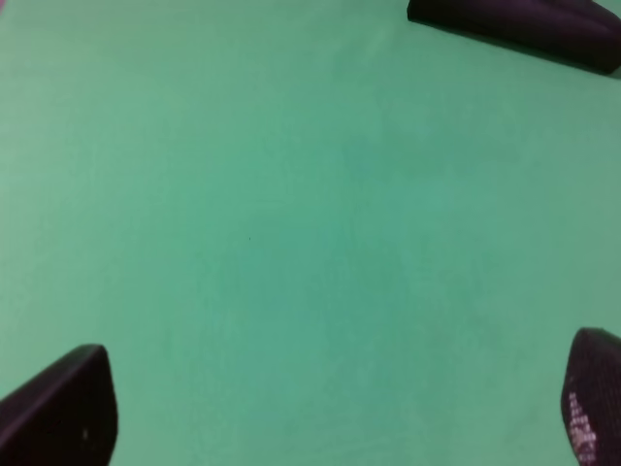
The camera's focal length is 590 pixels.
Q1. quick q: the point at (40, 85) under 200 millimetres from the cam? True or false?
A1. False.

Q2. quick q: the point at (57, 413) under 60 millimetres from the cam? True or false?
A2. False.

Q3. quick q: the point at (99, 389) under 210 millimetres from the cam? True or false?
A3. True.

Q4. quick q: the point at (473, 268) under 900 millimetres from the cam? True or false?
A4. True.

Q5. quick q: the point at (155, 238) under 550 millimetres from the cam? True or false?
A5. True.

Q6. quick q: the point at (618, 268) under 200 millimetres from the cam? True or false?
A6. False.

